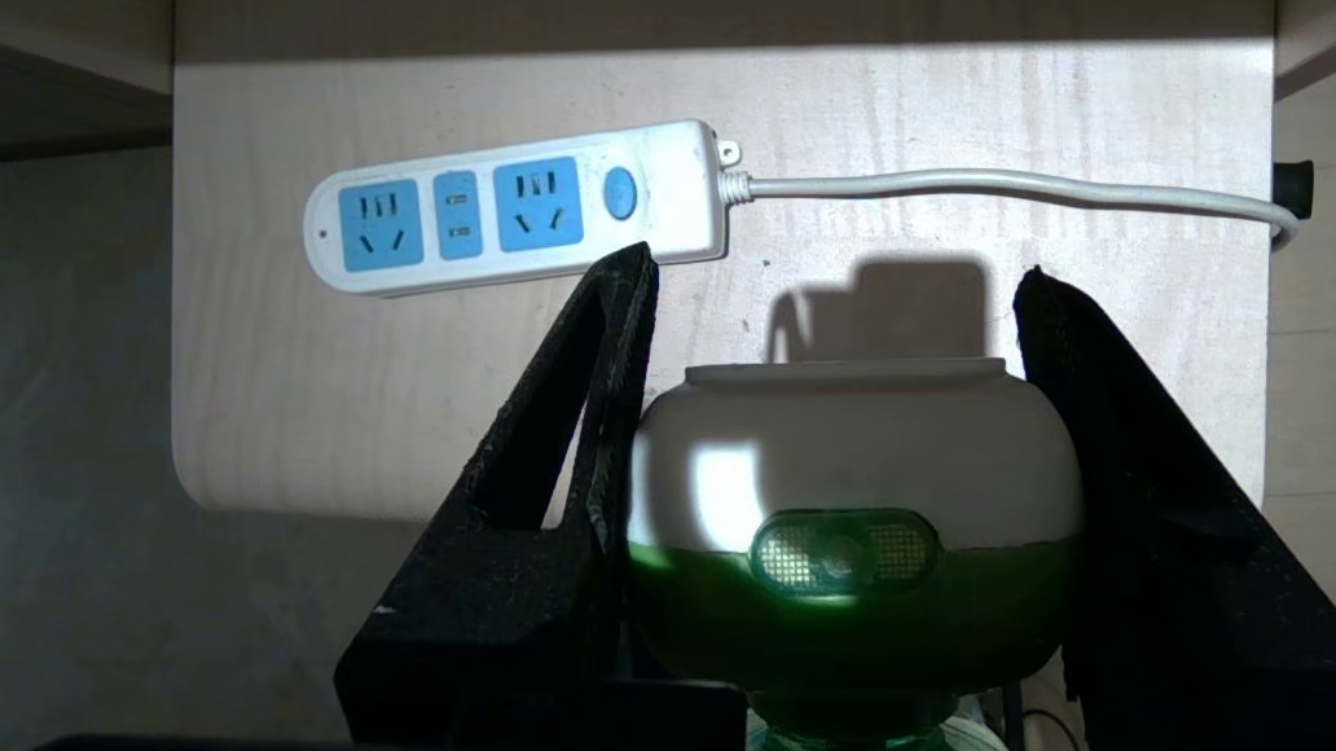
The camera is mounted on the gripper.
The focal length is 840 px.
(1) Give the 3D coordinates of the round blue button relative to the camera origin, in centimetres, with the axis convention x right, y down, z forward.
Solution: -5.9, -5.4, 32.5
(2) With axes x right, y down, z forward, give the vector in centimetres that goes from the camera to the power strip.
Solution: -10.3, -4.2, 33.1
